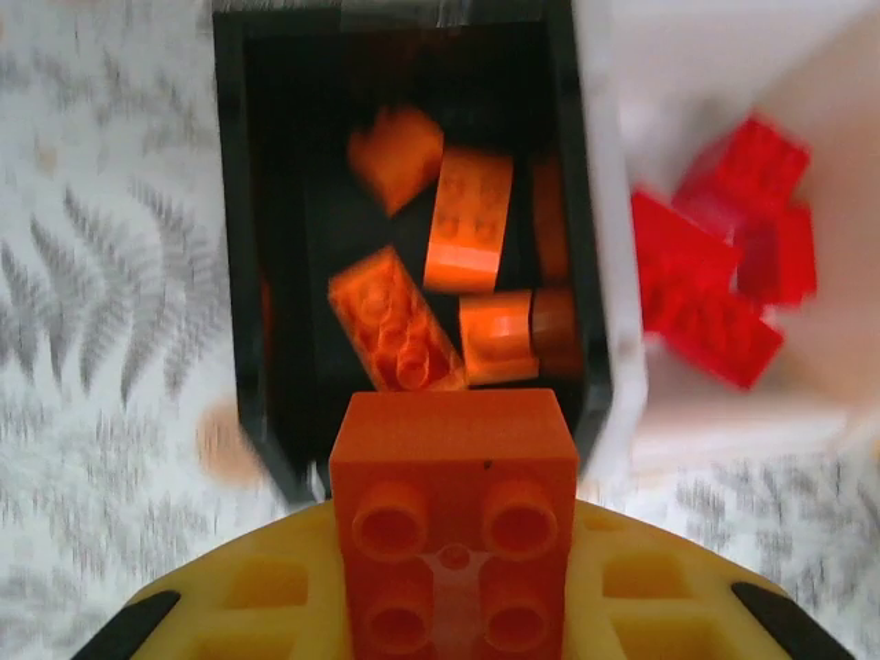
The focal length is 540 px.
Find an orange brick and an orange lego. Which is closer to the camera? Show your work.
Orange brick: pixel (465, 241), depth ≈ 22.9 cm
Orange lego: pixel (457, 481), depth ≈ 6.5 cm
Comparison: 6.5 < 22.9
Answer: orange lego
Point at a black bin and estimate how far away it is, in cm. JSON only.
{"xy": [307, 74], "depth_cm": 20.1}
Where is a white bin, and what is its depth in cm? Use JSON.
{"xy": [679, 69], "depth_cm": 22.1}
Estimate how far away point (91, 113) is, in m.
0.247
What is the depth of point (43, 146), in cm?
24.6
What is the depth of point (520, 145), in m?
0.228
